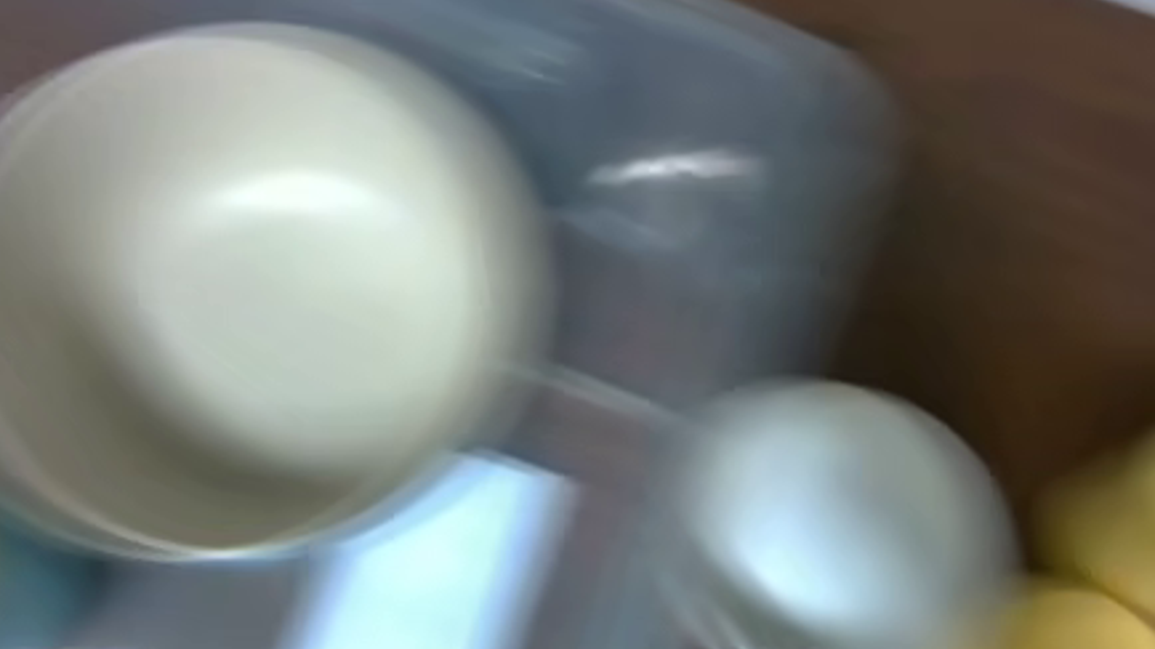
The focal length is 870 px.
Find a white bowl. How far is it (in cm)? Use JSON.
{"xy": [219, 267], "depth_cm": 32.7}
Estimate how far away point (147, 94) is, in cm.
28.9
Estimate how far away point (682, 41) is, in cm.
41.3
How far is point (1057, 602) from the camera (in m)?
0.354
